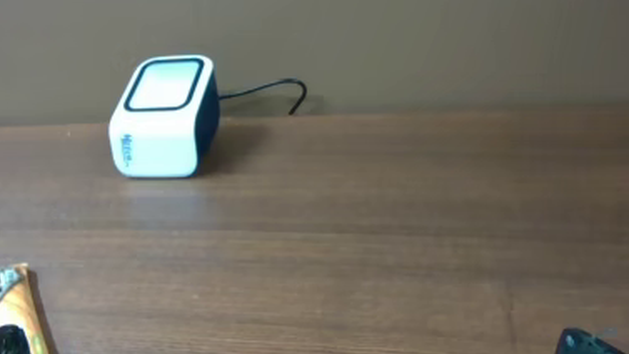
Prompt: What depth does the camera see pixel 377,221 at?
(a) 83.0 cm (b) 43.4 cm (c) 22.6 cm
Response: (b) 43.4 cm

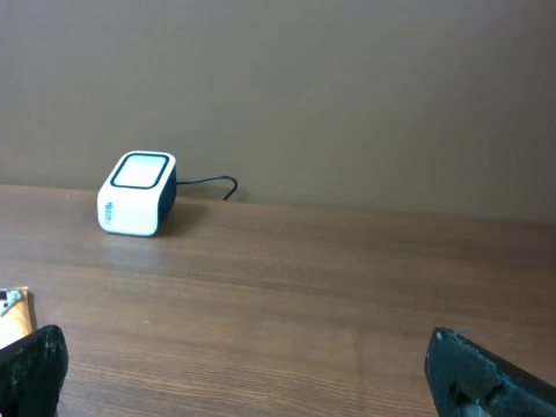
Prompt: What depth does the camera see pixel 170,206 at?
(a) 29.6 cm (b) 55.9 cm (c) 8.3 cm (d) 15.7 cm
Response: (b) 55.9 cm

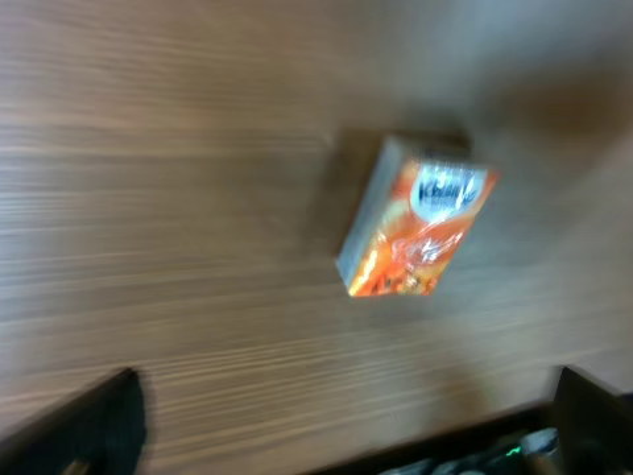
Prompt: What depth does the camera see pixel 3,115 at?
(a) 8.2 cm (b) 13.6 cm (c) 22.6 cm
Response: (b) 13.6 cm

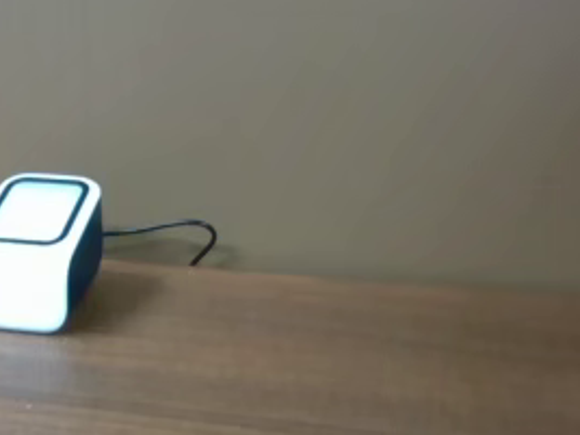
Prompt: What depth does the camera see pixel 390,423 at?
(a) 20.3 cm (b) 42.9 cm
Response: (b) 42.9 cm

